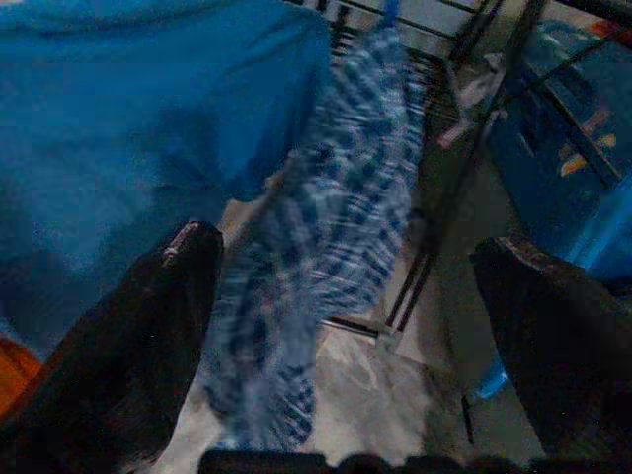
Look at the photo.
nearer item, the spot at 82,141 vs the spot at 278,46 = spot at 82,141
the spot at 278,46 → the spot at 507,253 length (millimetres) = 328
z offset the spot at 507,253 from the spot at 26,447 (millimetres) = 32
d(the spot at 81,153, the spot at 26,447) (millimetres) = 299
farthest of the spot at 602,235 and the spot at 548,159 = spot at 548,159
